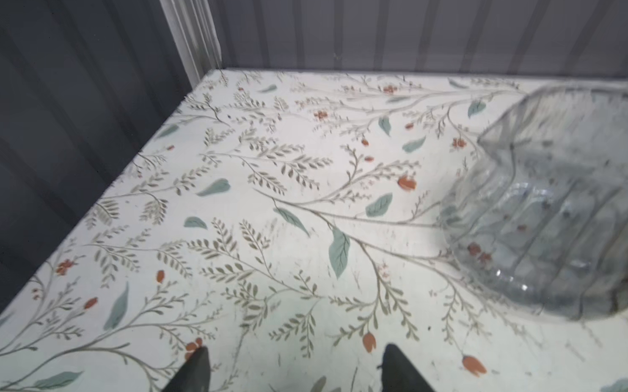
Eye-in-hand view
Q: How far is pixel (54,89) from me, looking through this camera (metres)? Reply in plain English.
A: Pixel (54,89) has a depth from the camera of 0.251 m.
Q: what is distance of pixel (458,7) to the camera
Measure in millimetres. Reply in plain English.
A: Pixel (458,7) sits 357 mm from the camera.
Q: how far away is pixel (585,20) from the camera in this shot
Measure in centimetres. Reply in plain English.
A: Relative to the camera, pixel (585,20) sits at a depth of 34.3 cm.
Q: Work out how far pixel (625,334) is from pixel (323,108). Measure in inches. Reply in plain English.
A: The 3D distance between pixel (625,334) and pixel (323,108) comes to 11.3 in.
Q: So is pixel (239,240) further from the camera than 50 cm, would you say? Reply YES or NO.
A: NO
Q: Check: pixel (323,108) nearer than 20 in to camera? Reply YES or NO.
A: YES
